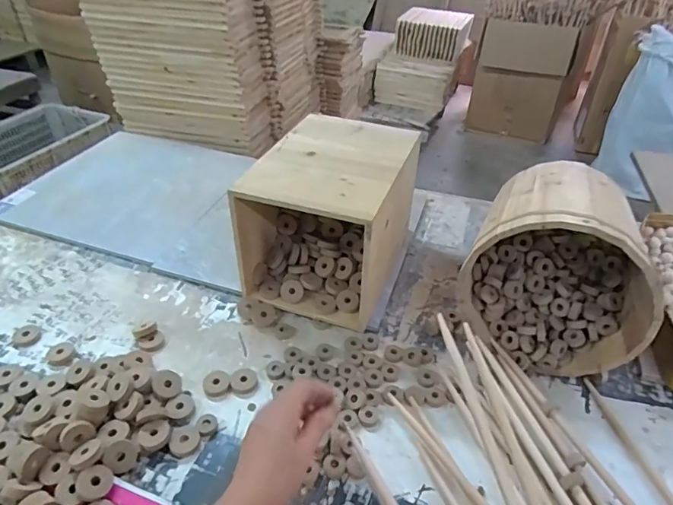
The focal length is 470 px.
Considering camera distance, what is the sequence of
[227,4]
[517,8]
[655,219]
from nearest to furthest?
[655,219] → [227,4] → [517,8]

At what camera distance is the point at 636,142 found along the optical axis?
1913mm

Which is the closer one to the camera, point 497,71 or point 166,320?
point 166,320

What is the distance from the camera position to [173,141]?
107.9 cm

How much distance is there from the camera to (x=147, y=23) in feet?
3.47

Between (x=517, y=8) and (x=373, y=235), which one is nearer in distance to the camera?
(x=373, y=235)

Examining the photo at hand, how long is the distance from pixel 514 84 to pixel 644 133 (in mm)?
644

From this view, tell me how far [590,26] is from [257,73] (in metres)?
1.70

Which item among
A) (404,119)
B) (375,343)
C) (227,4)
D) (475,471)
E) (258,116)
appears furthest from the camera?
(404,119)

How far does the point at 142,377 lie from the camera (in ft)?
1.92

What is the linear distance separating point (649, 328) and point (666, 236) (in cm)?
34.4

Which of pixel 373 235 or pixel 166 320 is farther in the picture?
pixel 166 320

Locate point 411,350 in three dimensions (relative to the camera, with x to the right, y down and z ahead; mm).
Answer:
(106, 138, 658)

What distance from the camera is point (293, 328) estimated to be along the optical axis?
0.70 m

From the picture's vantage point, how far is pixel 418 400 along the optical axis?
1.950ft

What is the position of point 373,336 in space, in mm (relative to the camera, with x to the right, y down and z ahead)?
(53, 122, 680)

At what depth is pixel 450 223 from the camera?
0.90m

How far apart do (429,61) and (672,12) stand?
1.04 meters

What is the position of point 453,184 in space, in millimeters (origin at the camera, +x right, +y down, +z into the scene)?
(531, -308, 2116)

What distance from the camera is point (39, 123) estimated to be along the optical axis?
6.730 ft

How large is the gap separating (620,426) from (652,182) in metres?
1.06

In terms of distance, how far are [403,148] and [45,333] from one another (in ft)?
1.92

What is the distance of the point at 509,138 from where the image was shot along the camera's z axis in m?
2.44
